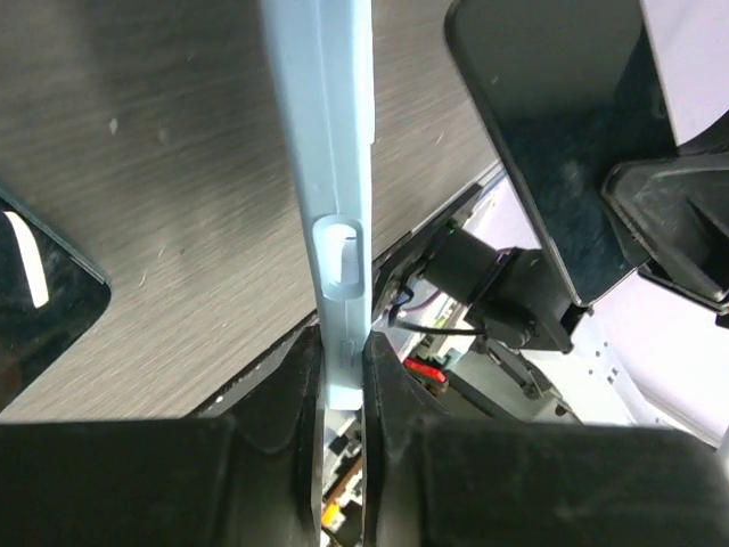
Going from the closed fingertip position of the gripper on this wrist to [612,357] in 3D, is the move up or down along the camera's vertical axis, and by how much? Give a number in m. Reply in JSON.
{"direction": "down", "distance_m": 0.059}

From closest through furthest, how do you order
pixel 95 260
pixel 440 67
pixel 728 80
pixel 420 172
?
pixel 95 260, pixel 440 67, pixel 420 172, pixel 728 80

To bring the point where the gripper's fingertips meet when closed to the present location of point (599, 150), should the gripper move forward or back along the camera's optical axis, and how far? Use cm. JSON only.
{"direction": "forward", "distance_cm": 5.0}

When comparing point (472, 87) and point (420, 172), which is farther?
point (420, 172)

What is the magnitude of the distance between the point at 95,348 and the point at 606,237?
0.208 m

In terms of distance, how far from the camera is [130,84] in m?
0.106

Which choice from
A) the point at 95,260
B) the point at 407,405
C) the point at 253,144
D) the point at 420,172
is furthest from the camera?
the point at 420,172

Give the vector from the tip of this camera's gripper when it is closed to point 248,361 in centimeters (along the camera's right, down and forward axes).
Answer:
(-5.7, 3.1, 12.6)

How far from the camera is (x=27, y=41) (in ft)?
0.274

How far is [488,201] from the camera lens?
678 millimetres

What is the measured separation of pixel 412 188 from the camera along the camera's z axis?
34.6 centimetres

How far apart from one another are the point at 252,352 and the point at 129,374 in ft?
0.321

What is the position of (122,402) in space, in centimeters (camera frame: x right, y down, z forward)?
(-9.3, 5.0, 18.4)

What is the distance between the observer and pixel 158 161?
0.417ft

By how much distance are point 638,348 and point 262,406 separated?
832 millimetres

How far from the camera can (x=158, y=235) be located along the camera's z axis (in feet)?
0.475

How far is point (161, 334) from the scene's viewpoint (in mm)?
180

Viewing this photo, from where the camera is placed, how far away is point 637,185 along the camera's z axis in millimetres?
203

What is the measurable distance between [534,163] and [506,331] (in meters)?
0.265

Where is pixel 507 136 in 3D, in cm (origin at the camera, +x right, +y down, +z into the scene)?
(5.2, -5.0, 18.2)

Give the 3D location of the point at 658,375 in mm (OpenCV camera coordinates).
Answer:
(464, 161, 786)

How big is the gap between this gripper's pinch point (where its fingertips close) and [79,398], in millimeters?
90

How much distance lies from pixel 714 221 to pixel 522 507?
0.780 ft

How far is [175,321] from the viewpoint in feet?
0.598

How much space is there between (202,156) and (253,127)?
2.1cm

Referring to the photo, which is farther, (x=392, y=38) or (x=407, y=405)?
(x=392, y=38)

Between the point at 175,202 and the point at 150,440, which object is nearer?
the point at 150,440
